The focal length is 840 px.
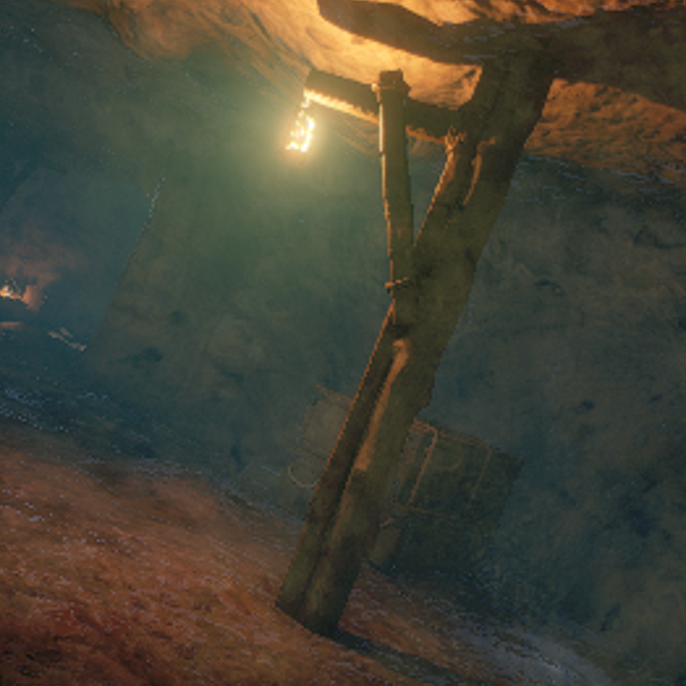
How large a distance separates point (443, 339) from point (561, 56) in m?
2.20

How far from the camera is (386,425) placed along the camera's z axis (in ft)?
22.1

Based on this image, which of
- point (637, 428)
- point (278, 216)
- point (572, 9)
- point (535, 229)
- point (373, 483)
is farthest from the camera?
point (278, 216)

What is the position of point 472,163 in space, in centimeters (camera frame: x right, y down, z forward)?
(92, -130, 689)

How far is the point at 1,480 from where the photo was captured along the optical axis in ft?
23.9

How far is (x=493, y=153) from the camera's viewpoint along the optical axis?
6813 mm

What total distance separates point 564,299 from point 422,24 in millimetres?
7359

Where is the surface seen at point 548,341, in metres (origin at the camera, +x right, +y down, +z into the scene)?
(3.06, 0.09, 13.74)

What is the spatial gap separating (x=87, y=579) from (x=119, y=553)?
85cm

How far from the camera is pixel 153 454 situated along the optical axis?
11.6 meters

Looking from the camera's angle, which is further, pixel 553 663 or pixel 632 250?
pixel 632 250

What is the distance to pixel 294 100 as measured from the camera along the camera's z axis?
33.5ft

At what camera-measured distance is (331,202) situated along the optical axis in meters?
14.5

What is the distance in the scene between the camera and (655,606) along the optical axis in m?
10.6

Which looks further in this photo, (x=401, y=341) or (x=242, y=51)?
(x=242, y=51)

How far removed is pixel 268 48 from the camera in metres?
9.11

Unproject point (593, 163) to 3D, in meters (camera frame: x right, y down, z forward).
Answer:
(2.36, -1.67, 9.08)

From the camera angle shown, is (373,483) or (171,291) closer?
(373,483)

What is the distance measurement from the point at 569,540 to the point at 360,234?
6007 millimetres

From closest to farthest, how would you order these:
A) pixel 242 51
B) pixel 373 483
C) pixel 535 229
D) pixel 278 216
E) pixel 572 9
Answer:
pixel 572 9
pixel 373 483
pixel 242 51
pixel 535 229
pixel 278 216

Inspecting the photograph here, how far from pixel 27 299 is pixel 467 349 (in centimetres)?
1467

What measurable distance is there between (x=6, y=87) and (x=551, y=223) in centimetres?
975

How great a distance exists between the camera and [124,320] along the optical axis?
15.2 m
